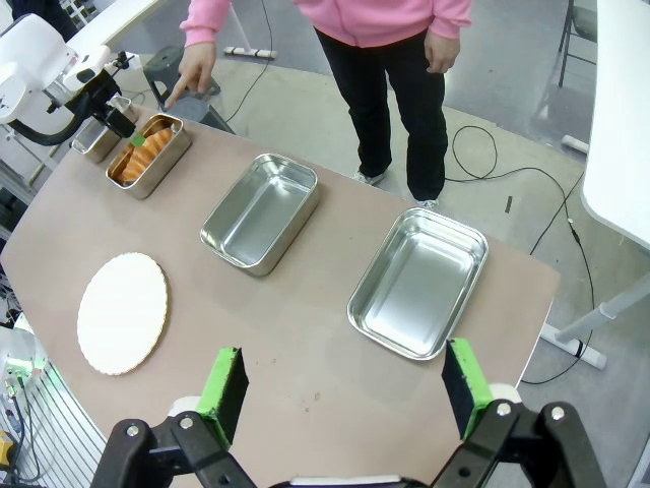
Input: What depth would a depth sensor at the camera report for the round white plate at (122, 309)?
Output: Approx. 57.9 centimeters
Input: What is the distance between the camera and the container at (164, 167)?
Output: Approx. 68.3 centimeters
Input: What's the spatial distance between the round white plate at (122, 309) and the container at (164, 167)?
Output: Approx. 29.5 centimeters
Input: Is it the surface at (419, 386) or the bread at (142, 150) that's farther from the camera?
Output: The bread at (142, 150)
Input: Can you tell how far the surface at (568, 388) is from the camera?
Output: Approx. 107.9 centimeters
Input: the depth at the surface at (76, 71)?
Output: Approx. 42.9 centimeters
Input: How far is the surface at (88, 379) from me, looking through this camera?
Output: Approx. 54.2 centimeters
